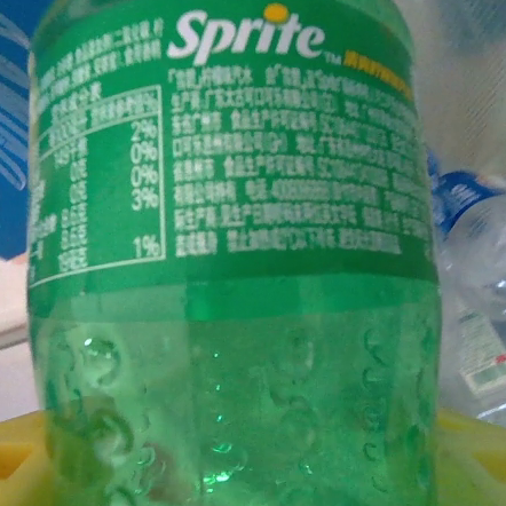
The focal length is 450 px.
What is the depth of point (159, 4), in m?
0.060
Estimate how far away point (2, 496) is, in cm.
5.7
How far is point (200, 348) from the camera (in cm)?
5.6
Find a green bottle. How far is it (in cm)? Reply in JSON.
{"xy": [235, 308], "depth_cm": 5.6}
